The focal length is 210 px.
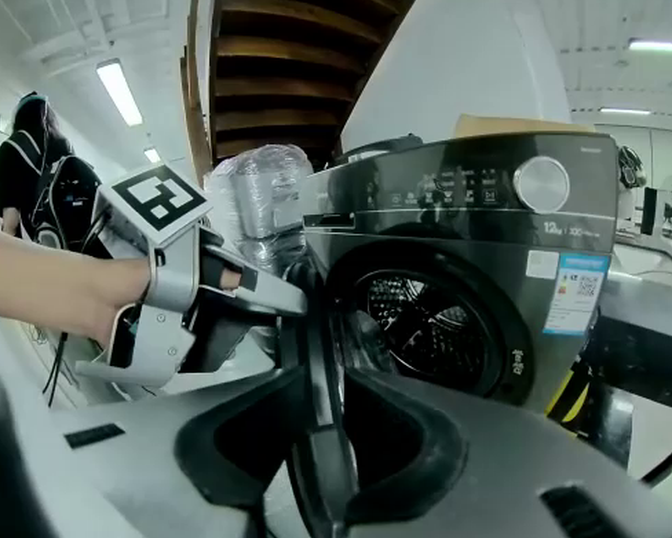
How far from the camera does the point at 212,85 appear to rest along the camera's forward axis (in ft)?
2.879

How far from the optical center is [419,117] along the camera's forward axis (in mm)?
1202

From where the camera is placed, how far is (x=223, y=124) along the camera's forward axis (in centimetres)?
117.0

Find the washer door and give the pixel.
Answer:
(313,351)

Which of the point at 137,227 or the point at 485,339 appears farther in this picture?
the point at 485,339

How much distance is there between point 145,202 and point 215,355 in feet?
0.450

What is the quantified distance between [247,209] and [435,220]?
2.703 feet

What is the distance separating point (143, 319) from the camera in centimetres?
9.4

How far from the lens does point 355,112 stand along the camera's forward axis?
159.4 centimetres

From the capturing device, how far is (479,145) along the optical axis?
0.204m

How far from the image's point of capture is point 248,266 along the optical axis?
0.153m

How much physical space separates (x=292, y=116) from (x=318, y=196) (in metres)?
1.509

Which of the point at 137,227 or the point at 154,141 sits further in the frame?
the point at 154,141

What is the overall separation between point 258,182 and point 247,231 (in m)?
0.231

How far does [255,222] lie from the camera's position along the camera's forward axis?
886 mm

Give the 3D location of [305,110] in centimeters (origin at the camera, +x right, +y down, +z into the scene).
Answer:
(-24.9, -134.1, 148.9)

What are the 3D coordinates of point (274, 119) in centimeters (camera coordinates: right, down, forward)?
(-46.8, -117.5, 137.0)

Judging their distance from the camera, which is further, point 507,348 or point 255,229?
point 255,229
